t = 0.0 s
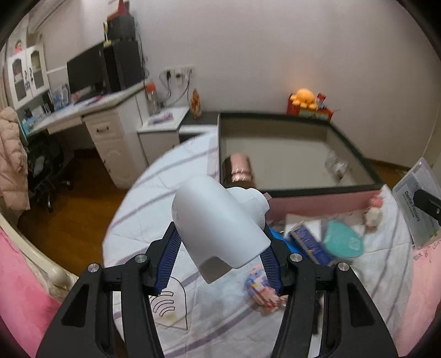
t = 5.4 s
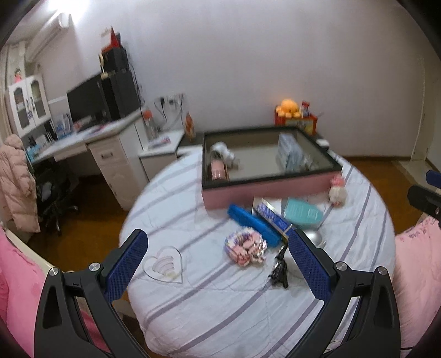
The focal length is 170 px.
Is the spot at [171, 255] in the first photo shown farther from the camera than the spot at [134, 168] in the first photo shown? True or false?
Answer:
false
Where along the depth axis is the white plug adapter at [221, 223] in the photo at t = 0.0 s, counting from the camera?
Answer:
about 7.2 cm
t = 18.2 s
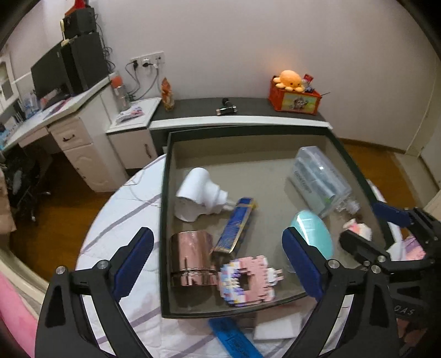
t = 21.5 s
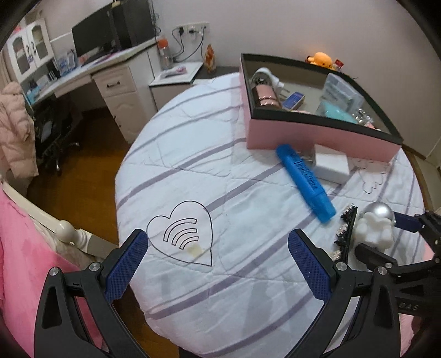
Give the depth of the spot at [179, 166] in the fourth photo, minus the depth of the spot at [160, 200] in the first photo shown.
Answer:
-5.6 cm
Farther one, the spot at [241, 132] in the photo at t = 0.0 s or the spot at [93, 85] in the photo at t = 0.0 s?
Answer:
the spot at [93, 85] in the photo at t = 0.0 s
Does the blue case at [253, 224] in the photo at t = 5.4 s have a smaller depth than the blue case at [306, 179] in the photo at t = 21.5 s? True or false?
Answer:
false
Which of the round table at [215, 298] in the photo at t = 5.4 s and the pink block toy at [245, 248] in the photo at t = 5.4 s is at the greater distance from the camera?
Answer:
the pink block toy
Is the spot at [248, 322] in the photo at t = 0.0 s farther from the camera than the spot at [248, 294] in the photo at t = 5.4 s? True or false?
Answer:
false
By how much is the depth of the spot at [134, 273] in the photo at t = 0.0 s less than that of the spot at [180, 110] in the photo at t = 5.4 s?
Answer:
127.5 cm
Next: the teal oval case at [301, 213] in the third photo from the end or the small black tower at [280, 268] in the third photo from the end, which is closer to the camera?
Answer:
the small black tower
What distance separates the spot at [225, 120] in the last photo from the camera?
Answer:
about 23.5 cm
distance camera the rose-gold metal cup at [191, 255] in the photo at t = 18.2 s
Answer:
about 14.5 cm
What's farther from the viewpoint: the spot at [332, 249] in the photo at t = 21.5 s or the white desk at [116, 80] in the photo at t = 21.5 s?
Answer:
the white desk at [116, 80] in the photo at t = 21.5 s
